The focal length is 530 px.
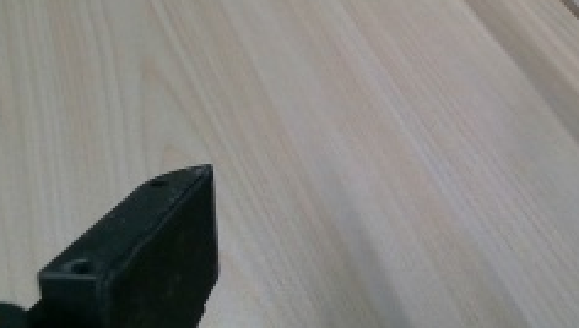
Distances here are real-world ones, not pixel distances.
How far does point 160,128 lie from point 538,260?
130 mm

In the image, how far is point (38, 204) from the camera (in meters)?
0.188

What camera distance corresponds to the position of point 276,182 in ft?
0.556

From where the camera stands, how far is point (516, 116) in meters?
0.160

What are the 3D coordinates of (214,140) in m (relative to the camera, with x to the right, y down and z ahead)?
(-0.024, -0.008, 0.184)

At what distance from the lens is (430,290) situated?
0.456ft

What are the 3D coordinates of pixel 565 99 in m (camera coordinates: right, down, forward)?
(0.088, -0.021, 0.159)

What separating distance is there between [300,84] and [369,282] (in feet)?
0.253

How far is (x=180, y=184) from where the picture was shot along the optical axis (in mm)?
89

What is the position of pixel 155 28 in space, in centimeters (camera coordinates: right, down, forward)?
(-5.3, -5.5, 22.3)

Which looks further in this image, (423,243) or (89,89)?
(89,89)

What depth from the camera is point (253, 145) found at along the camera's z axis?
0.587ft

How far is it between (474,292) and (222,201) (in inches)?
3.17

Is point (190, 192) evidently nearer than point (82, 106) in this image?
Yes

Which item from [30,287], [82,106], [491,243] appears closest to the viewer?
[491,243]

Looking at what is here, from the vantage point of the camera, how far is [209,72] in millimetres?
203

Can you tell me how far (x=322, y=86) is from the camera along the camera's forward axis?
0.186 m

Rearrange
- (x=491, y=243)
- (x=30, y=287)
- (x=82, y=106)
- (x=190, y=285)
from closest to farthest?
(x=190, y=285), (x=491, y=243), (x=30, y=287), (x=82, y=106)

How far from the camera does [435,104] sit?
0.170 meters

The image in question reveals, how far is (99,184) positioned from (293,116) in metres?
0.067

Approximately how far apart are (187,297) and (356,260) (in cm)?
7.1

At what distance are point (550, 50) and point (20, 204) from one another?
0.605 feet
